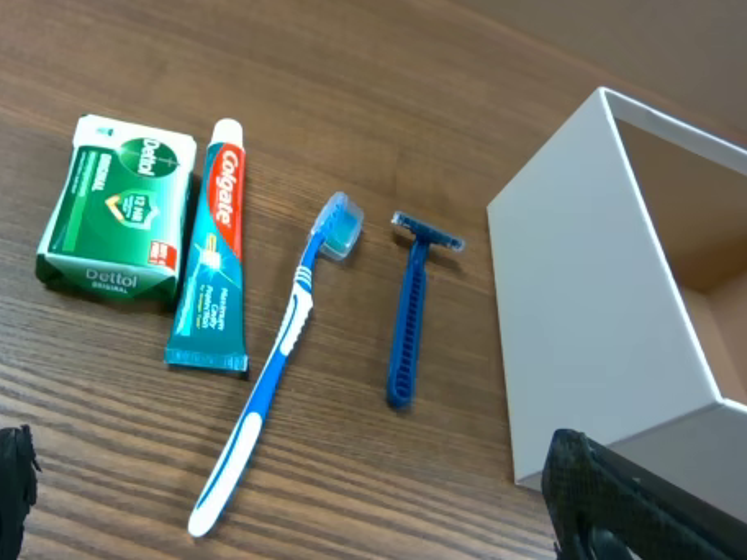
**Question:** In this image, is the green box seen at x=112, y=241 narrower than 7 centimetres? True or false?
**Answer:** True

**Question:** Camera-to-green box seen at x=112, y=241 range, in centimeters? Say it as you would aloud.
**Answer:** Twenty-two centimetres

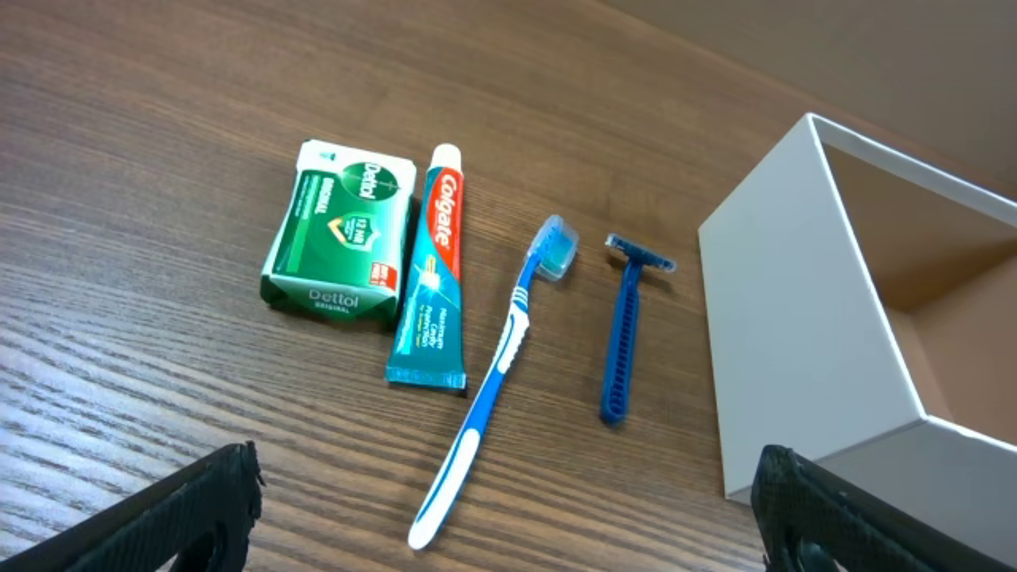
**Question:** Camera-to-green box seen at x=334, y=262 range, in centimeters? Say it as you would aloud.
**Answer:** Twenty-two centimetres

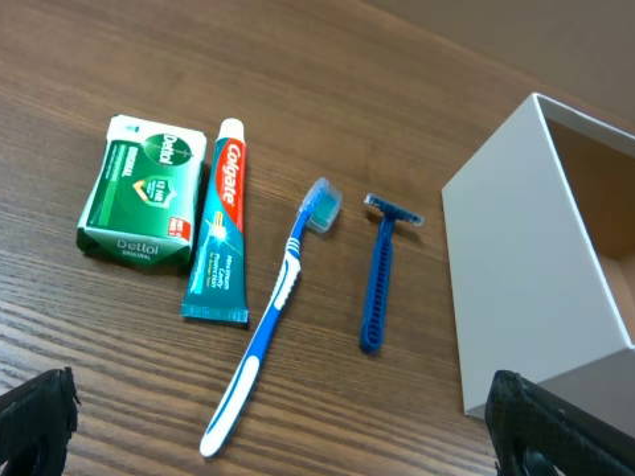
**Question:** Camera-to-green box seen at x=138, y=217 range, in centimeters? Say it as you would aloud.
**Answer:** Twenty-two centimetres

